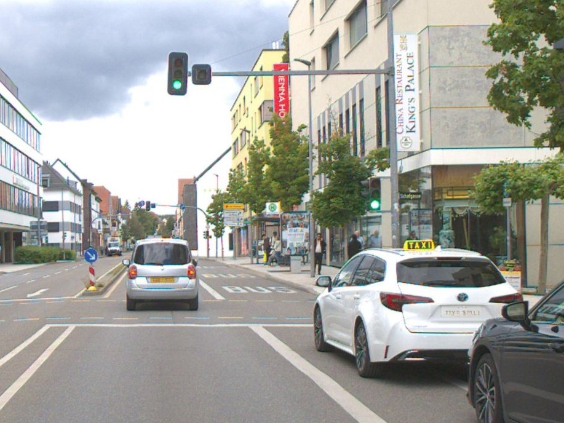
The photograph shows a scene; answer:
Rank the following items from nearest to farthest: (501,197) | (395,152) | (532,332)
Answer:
(532,332) → (501,197) → (395,152)

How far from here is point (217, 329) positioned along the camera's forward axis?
17646 mm

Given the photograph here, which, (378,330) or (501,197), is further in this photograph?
(501,197)

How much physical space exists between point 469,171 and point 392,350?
2201cm

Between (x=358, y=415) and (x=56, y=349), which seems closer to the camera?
(x=358, y=415)

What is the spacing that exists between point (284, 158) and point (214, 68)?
20061mm

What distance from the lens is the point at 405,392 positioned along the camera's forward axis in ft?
34.2

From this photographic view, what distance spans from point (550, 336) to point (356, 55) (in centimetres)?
3714

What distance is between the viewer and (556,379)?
694cm

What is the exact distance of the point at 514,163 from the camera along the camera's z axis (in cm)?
3235

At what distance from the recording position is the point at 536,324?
7.53 metres

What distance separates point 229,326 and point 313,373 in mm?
6792

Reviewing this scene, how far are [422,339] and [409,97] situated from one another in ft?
74.8

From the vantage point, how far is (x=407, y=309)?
35.6 ft

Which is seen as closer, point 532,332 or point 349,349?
point 532,332

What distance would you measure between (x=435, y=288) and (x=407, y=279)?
32 cm

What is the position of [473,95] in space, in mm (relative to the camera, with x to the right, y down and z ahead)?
(5979, -3478, 32219)

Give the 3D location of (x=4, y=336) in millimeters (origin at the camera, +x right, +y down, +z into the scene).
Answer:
(-4607, 1981, 16124)

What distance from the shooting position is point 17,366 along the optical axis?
12.0 m

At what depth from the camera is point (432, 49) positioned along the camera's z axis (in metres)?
32.1

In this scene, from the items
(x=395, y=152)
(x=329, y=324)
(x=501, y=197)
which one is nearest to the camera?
(x=329, y=324)

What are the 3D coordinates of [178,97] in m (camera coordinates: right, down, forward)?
(-2.64, -2.76, 25.15)

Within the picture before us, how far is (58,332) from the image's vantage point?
16581mm
